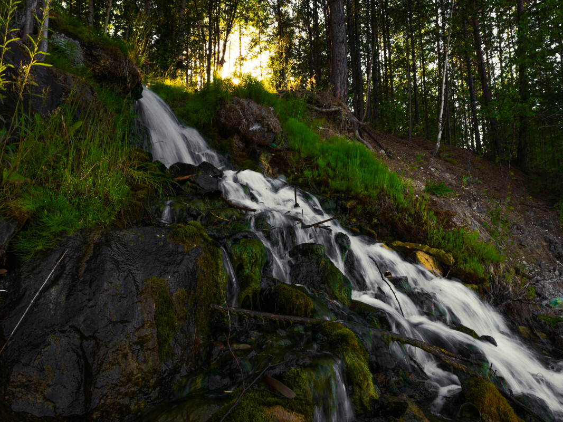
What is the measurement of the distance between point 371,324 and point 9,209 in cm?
335

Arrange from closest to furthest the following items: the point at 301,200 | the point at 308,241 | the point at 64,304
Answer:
1. the point at 64,304
2. the point at 308,241
3. the point at 301,200

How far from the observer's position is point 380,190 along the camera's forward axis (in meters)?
6.60

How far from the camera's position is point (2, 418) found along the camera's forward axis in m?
1.79

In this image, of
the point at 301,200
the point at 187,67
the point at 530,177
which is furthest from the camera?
the point at 187,67

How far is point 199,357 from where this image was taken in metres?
2.39

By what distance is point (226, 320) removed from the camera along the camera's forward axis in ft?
8.83

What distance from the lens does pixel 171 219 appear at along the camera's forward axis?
3894mm

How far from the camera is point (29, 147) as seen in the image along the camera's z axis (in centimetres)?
255

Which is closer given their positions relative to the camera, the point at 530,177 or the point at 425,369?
the point at 425,369

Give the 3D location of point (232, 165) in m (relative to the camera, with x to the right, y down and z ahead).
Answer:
(-1.01, -0.94, 6.68)

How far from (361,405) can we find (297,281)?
1.65 m

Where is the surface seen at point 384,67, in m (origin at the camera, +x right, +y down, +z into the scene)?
(6.13, -8.46, 18.63)

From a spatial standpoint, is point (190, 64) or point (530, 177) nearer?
point (530, 177)

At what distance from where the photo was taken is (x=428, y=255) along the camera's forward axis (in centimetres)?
556

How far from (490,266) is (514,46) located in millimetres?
14107

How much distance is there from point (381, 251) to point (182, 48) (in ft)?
38.1

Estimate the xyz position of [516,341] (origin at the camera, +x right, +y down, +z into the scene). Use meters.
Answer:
(3.41, 1.88, 4.51)

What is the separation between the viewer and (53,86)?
397 cm

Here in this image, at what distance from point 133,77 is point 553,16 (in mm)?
9424

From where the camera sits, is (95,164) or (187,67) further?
(187,67)

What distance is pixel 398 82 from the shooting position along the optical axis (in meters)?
24.7

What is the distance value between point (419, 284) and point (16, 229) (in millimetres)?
4875
